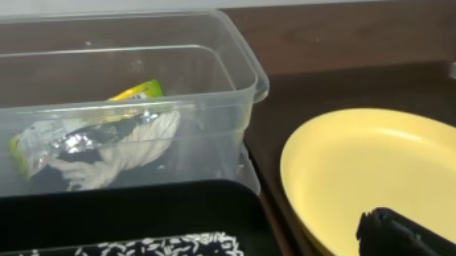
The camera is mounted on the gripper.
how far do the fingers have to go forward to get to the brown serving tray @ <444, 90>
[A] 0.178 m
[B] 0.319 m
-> [B]
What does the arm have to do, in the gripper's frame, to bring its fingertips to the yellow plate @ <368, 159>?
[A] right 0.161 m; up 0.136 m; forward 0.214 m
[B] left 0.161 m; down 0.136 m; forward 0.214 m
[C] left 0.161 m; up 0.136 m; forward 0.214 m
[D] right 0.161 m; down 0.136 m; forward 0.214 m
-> [D]
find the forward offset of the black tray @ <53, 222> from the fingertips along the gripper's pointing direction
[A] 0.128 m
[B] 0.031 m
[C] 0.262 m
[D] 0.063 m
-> [A]
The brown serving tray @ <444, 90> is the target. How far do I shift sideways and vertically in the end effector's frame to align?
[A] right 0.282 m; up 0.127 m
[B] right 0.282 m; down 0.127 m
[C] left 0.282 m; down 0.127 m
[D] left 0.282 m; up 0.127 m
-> [B]
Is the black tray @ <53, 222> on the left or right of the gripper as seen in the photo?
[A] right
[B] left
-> [B]
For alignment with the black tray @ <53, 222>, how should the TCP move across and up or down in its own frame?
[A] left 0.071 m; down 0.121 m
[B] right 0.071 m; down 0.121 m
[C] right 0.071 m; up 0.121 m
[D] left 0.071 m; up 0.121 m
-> [A]
